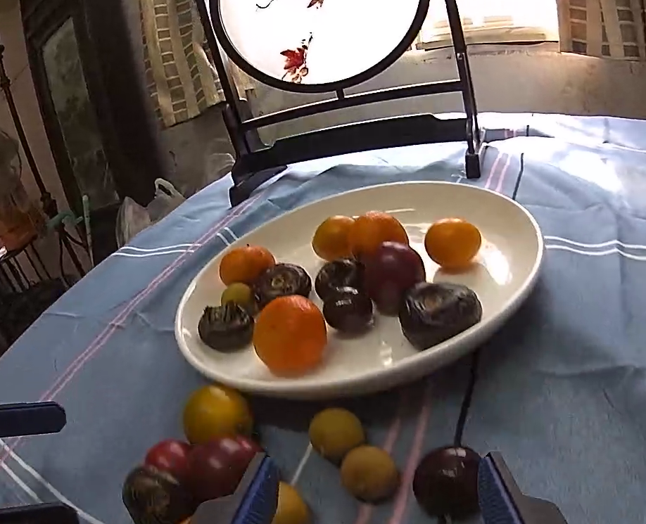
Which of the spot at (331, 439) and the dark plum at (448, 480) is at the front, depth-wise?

the dark plum at (448, 480)

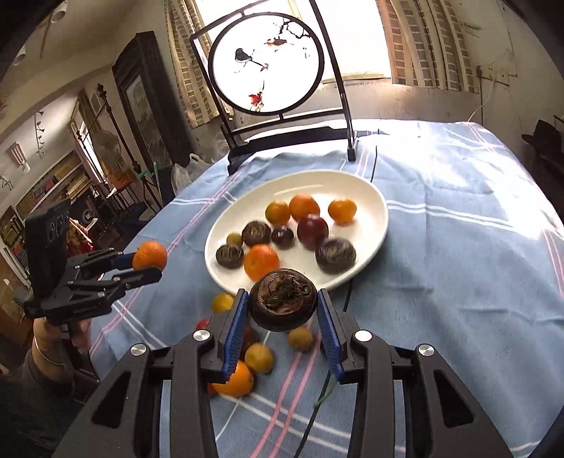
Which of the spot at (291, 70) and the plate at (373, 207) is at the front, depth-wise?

the plate at (373, 207)

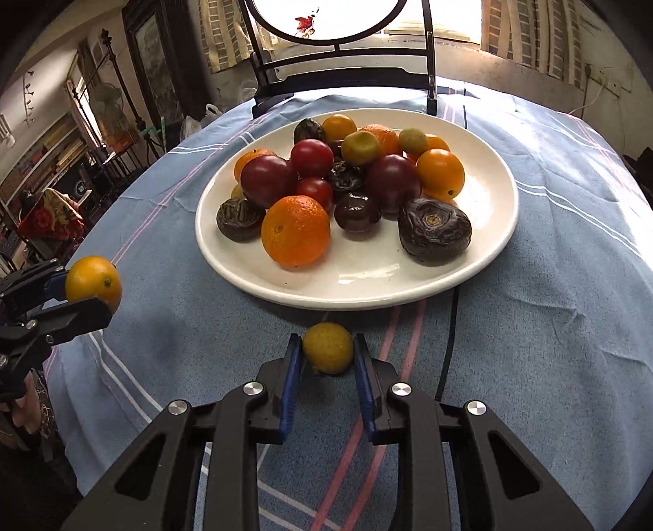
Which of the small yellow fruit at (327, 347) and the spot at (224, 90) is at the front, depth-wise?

the small yellow fruit at (327, 347)

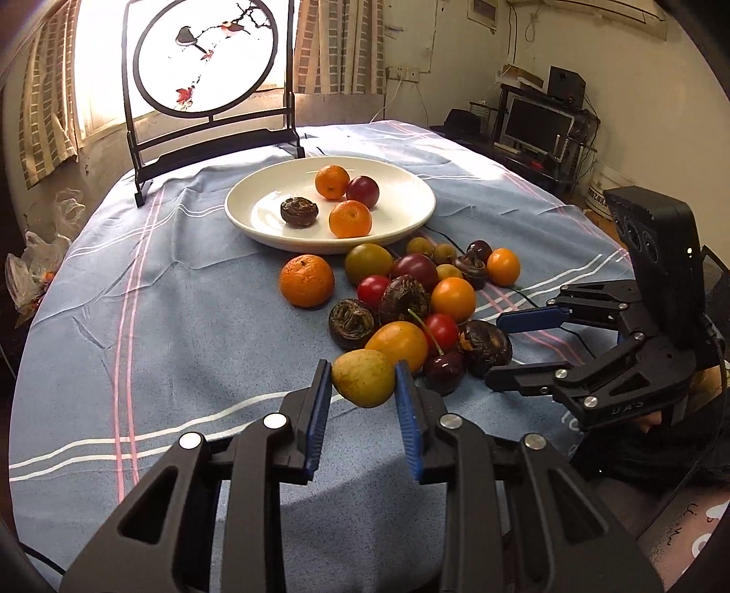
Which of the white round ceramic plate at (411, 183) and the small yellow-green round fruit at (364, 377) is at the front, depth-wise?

the small yellow-green round fruit

